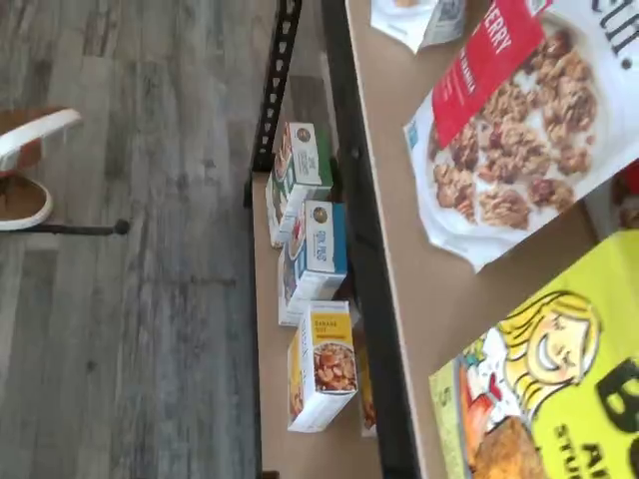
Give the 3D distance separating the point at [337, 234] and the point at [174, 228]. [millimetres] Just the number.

413

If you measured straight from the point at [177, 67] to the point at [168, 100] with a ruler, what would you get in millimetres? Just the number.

105

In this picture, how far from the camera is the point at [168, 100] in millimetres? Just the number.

1333

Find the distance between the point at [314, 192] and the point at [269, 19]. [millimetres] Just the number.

786

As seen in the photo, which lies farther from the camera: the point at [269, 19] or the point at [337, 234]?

point at [269, 19]

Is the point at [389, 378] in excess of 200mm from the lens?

yes

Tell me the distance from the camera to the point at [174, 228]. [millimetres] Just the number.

1168

